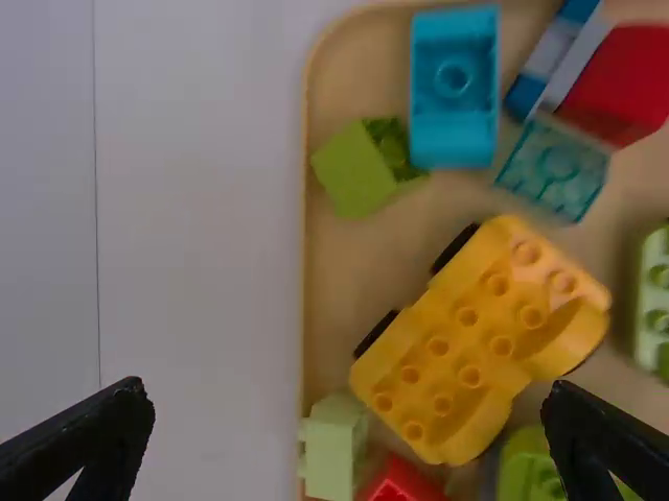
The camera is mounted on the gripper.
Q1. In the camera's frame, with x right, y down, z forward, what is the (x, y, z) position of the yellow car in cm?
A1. (5.0, 3.2, 16.0)

